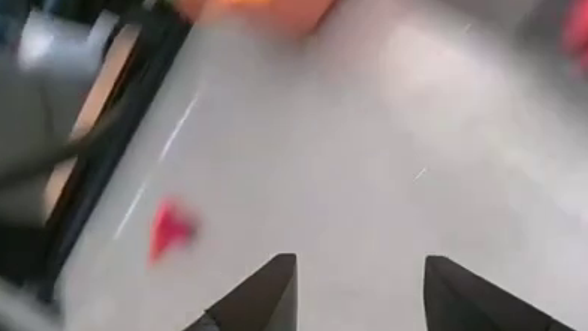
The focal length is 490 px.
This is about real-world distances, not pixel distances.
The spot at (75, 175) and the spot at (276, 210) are fifteen inches apart.
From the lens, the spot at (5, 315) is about twenty-three inches away.
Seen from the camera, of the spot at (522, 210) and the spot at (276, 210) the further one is the spot at (276, 210).
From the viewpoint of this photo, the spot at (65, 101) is one hundred fifty-two inches away.
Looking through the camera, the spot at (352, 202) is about twelve inches away.
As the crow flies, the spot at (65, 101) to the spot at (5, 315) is one hundred forty-four inches.
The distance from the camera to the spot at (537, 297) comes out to eight inches.
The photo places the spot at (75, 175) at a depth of twenty-five inches.
